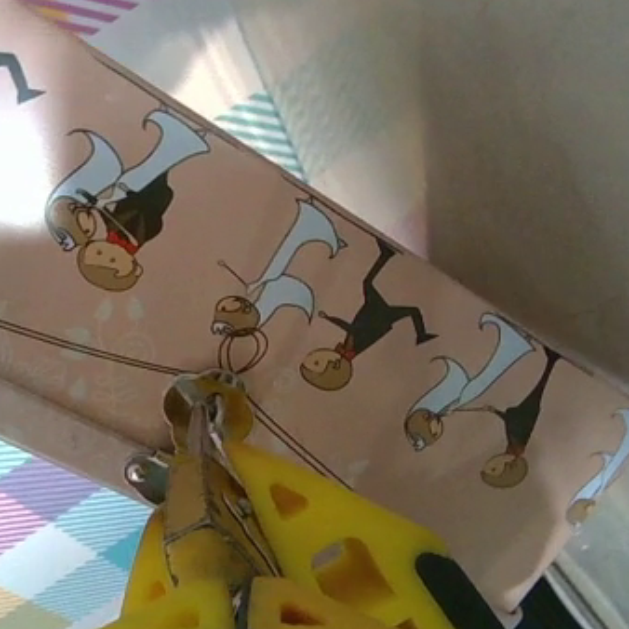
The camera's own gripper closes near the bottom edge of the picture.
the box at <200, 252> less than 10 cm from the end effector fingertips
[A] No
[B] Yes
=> [B] Yes
